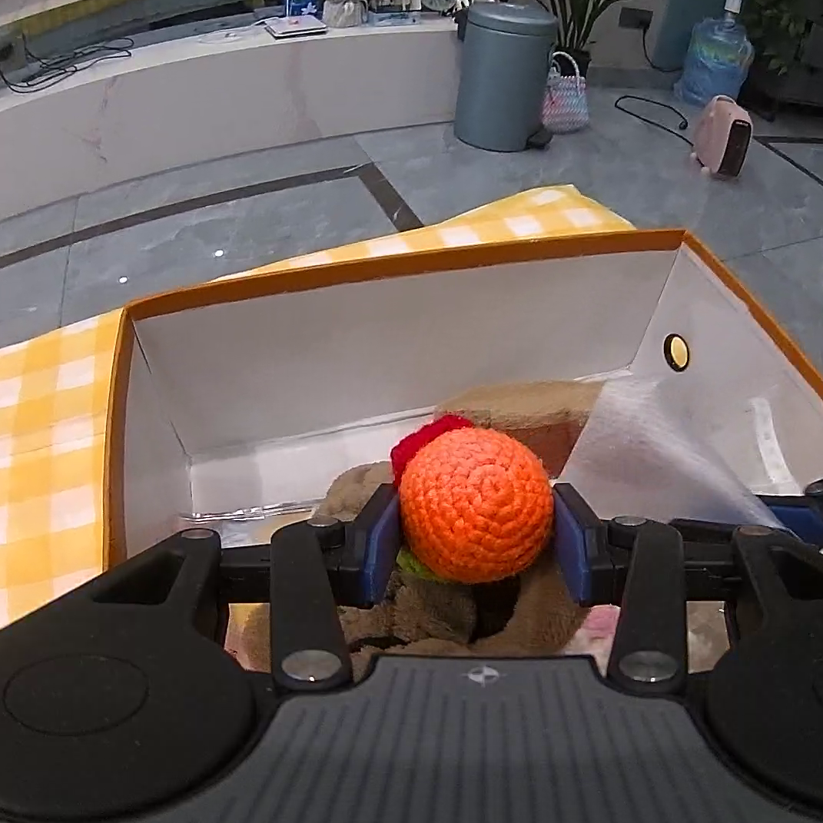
For a grab at the centre of this view, which way would the grab be too far relative to the yellow checked cloth at (28, 485), right or left?
1) right
2) left
-> 1) right
To remove the part of the yellow checked cloth at (28, 485) from the shot by discarding one half, left or right, which half goes?
1) right
2) left
-> 2) left
